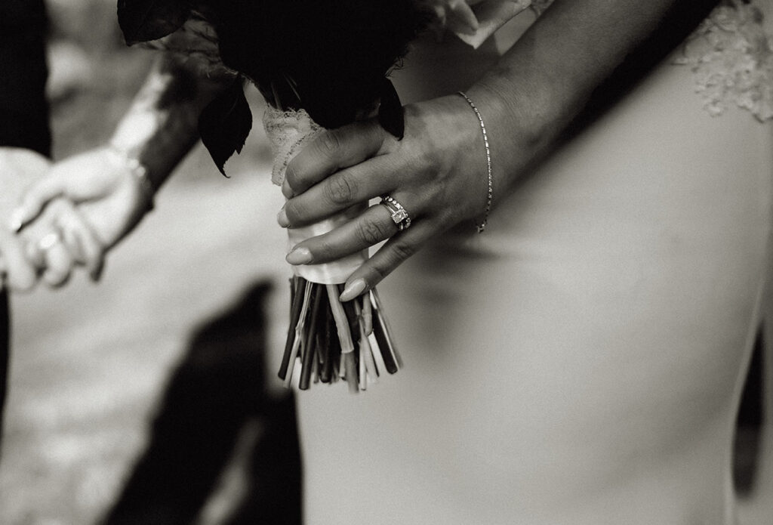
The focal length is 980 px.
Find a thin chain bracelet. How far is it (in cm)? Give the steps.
Location: (487, 162)
Edge pixels: (467, 96), (482, 232)
Size in the image = √((482 - 467)² + (232 - 96)²) = 137 px
Actual size ≈ 7.7 cm
Depth = focal length · actual size / size in the image = 980 · 7.7 / 137 = 55.1 cm
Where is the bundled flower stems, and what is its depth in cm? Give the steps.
Location: (321, 288)
Edge pixels: (284, 111), (351, 390)
Size in the image = √((351 - 284)² + (390 - 111)²) = 287 px
Actual size ≈ 16.1 cm
Depth = focal length · actual size / size in the image = 980 · 16.1 / 287 = 55.0 cm
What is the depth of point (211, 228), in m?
0.717
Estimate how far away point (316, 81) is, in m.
0.460
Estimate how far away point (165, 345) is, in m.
0.716
